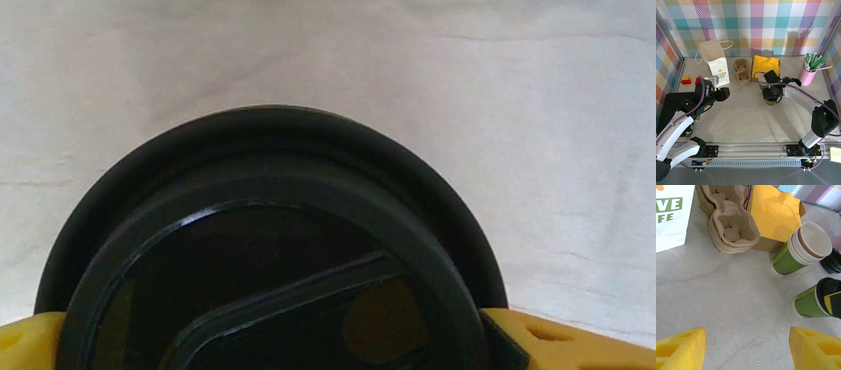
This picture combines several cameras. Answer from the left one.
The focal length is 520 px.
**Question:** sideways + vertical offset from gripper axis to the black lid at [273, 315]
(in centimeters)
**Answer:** 0.0 centimetres left, 1.3 centimetres up

